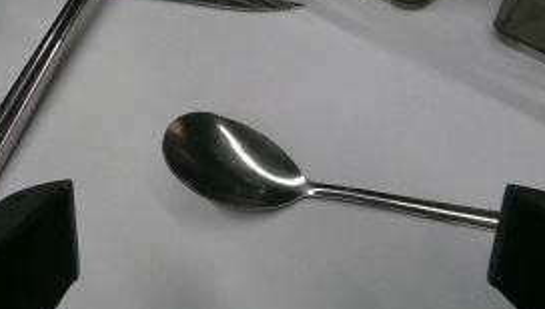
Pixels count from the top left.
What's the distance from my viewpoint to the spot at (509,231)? Somewhere near 84 mm.
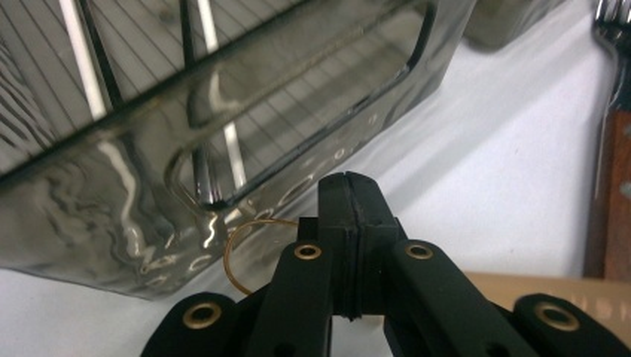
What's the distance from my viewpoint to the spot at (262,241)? Somewhere near 121 mm.
